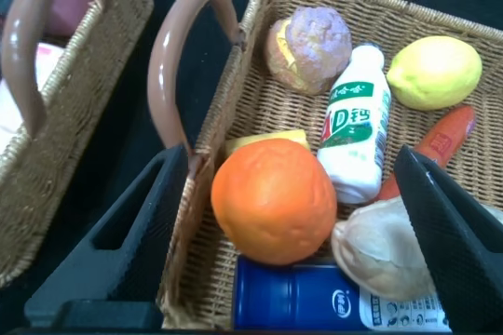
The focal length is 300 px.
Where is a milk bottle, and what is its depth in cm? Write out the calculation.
Position in the image: (356, 121)
Endpoints: (325, 119), (387, 127)
Apparent size = √((387 - 325)² + (127 - 119)²) = 63 px
Physical size ≈ 4.8 cm
Distance = focal length · physical size / apparent size = 300 · 4.8 / 63 = 22.9 cm
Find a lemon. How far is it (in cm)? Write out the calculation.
Position in the image: (435, 72)
Endpoints: (434, 35), (434, 109)
Apparent size = 109 - 35 = 74 px
Physical size ≈ 6.5 cm
Distance = focal length · physical size / apparent size = 300 · 6.5 / 74 = 26.4 cm
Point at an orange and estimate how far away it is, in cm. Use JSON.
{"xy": [272, 201], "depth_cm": 15.7}
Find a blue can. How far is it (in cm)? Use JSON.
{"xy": [297, 298], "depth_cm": 17.2}
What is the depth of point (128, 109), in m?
0.264
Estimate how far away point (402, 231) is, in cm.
15.7
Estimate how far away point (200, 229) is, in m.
0.230
